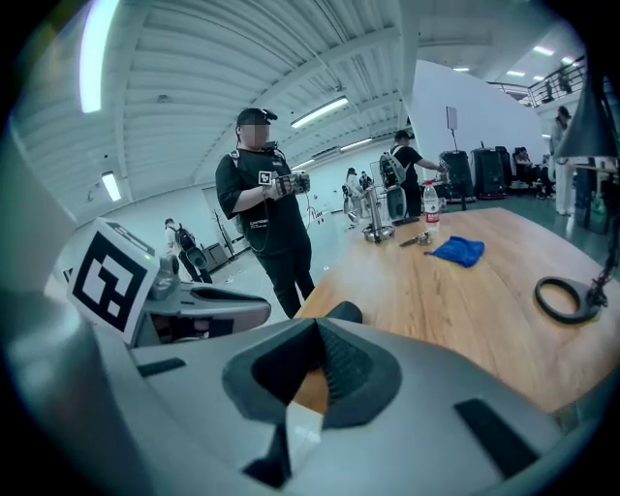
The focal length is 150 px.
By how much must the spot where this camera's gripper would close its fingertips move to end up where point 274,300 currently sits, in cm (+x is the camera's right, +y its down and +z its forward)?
(-48.0, 65.3, 169.2)

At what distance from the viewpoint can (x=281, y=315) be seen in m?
1.51

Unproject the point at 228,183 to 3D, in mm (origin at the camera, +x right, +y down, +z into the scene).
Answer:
(-451, -337, 687)

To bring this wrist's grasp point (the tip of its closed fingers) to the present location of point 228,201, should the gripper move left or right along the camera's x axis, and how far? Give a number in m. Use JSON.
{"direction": "left", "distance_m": 0.433}

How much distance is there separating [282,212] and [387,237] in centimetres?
60.2

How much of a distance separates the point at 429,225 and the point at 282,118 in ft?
11.26

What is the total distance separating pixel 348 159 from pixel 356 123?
1.29 meters

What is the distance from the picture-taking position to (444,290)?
0.27 m

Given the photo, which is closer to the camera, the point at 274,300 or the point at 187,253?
the point at 274,300

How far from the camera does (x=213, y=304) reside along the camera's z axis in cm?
11.6

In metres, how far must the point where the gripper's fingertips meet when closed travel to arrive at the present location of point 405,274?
0.40

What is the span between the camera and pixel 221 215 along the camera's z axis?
4073mm

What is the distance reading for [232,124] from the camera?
2039mm

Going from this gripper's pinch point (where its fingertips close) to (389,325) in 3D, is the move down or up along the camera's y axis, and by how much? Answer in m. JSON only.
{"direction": "down", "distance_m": 0.110}

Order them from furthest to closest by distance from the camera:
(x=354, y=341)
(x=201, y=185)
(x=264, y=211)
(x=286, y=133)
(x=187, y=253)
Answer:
1. (x=201, y=185)
2. (x=286, y=133)
3. (x=187, y=253)
4. (x=264, y=211)
5. (x=354, y=341)

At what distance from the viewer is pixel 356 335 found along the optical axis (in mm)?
74

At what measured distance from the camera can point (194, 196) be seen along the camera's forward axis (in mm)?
3482

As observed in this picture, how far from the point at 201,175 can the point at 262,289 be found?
3560mm

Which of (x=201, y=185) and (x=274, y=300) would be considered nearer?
(x=274, y=300)

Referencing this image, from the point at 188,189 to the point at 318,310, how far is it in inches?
198.05

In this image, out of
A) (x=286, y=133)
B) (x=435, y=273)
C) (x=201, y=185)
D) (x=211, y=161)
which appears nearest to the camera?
(x=435, y=273)

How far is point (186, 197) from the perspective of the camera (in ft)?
10.87

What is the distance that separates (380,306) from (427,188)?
58.2 centimetres

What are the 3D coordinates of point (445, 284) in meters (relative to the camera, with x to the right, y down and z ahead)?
(0.334, 0.096, 0.287)

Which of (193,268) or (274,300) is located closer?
(274,300)

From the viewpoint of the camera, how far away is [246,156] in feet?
2.41

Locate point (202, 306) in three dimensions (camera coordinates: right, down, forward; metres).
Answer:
(-0.097, 0.054, 0.107)
